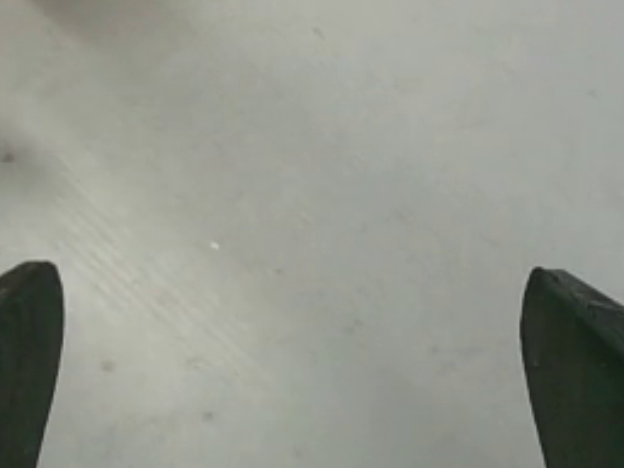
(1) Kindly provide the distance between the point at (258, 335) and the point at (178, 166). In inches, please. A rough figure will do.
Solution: roughly 3 inches
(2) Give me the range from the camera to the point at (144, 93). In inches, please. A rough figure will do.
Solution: roughly 16 inches
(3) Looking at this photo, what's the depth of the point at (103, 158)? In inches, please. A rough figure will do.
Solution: roughly 15 inches
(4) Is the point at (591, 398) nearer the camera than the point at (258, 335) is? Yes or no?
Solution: yes
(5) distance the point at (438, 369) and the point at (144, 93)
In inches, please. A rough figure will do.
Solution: roughly 7 inches
